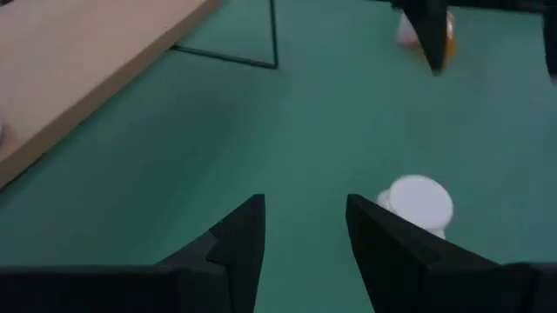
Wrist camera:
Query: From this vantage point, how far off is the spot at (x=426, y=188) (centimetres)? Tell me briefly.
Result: 18.8 cm, roughly.
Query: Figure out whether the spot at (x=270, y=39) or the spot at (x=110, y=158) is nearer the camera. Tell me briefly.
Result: Going with the spot at (x=110, y=158).
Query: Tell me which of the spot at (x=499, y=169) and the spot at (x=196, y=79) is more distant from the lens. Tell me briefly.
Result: Looks like the spot at (x=196, y=79).
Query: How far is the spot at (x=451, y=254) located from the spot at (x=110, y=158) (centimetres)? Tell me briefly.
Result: Close to 36.8 cm.
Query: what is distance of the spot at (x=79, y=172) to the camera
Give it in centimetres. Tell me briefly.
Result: Roughly 32.7 cm.
